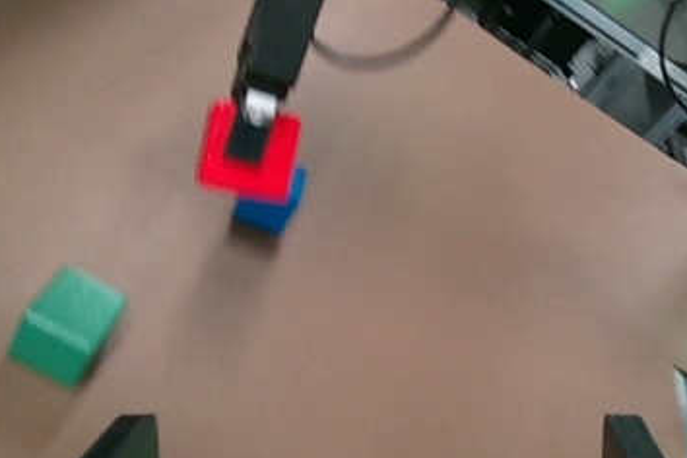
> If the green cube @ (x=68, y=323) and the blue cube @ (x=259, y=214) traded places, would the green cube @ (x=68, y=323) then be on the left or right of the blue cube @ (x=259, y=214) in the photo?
right
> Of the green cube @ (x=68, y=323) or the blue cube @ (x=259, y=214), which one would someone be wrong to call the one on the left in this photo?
the blue cube
